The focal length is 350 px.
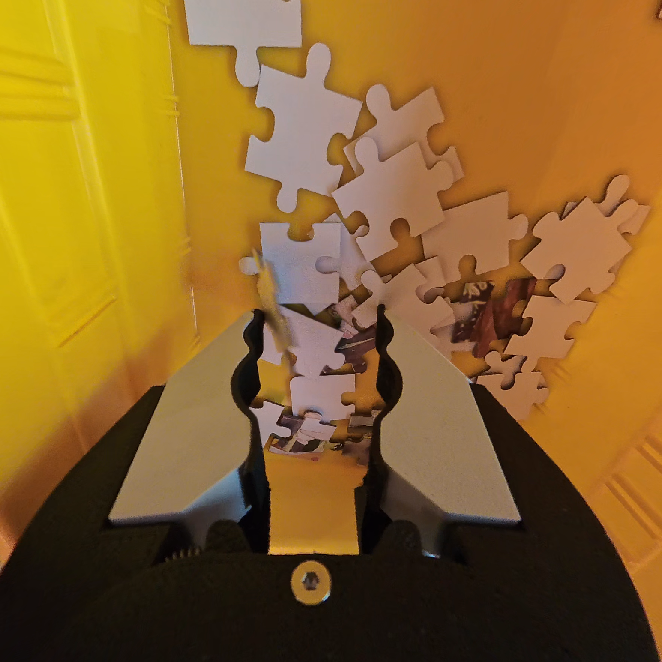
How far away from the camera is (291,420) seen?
0.611 feet

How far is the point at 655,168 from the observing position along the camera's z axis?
5.33 inches

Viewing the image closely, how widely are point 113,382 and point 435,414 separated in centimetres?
9.2

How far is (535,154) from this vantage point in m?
0.130

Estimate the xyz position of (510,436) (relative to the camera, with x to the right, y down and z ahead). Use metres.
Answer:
(0.040, 0.024, 0.078)

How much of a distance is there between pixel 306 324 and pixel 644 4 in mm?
151

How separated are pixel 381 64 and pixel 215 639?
14.8 centimetres

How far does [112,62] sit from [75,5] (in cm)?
1.3

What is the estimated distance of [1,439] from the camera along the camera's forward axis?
6.6 centimetres

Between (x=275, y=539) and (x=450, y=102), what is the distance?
204 millimetres

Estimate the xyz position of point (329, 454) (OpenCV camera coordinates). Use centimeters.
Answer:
(-0.1, 7.6, 20.6)

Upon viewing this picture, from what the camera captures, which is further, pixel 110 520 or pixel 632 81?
pixel 632 81

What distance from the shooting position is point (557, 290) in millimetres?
156

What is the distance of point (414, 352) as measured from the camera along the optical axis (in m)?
0.106

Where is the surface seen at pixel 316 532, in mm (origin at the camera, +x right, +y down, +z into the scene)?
(-8, 108, 178)

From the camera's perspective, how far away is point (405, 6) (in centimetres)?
10.8

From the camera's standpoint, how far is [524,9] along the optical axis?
11.0 centimetres

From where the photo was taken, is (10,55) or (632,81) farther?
(632,81)

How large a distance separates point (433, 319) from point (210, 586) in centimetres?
13.4

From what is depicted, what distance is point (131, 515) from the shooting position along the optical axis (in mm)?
61
